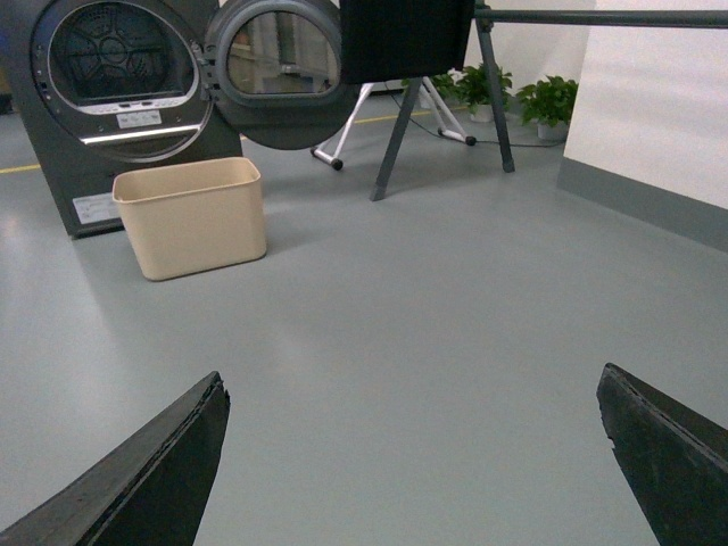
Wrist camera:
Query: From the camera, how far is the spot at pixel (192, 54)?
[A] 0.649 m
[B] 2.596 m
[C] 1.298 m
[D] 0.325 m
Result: C
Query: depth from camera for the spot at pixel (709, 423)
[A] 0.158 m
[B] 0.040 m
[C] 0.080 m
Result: C
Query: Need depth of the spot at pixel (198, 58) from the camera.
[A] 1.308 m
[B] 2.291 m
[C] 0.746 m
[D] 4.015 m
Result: A
